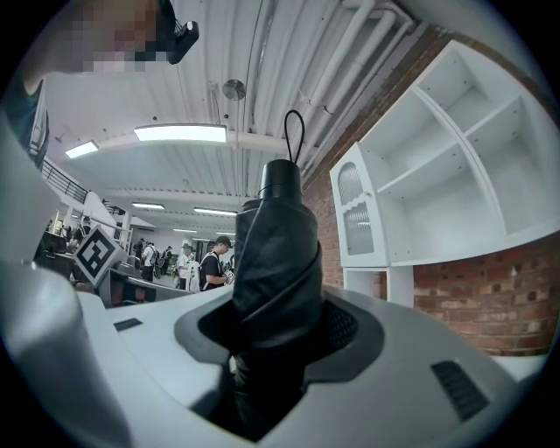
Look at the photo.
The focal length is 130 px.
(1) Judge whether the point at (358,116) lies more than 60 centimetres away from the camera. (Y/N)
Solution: Y
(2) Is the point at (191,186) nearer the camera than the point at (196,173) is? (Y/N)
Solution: N
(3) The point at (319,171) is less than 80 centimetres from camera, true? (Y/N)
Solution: N
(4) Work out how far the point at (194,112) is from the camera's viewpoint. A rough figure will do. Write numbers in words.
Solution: one hundred fourteen centimetres
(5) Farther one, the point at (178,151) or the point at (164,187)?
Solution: the point at (164,187)
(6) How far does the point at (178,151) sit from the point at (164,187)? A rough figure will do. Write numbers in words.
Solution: one hundred sixty centimetres
